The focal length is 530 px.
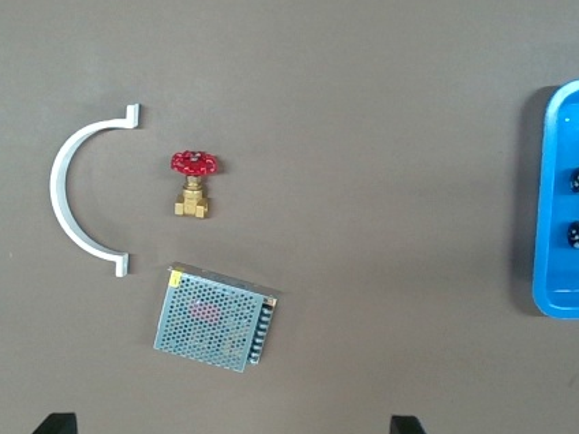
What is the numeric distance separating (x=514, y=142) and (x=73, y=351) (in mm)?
586

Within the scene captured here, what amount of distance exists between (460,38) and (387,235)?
0.231 metres

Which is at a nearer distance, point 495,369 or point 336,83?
point 336,83

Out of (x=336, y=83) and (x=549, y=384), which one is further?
(x=549, y=384)

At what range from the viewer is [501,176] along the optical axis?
2.027ft

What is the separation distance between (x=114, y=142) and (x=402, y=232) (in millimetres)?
352

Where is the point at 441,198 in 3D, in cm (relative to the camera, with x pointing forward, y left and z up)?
(62.1, -17.5, 2.1)

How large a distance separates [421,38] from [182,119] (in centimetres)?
28.0

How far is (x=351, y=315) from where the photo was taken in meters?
0.640

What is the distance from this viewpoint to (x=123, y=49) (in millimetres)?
598

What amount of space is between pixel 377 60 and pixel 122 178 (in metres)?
0.321

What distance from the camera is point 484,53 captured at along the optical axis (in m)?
0.599

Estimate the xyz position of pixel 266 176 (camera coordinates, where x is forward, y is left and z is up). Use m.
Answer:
(0.618, 0.027, 0.046)

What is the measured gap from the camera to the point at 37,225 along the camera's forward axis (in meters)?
0.626

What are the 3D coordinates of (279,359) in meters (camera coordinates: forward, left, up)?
(0.649, 0.013, -0.177)

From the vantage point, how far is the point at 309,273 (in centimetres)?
63.4

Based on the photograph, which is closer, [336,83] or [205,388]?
[336,83]

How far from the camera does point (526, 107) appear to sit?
1.991ft

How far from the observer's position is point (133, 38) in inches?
23.49

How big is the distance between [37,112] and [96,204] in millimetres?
124

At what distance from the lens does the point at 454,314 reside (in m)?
0.640
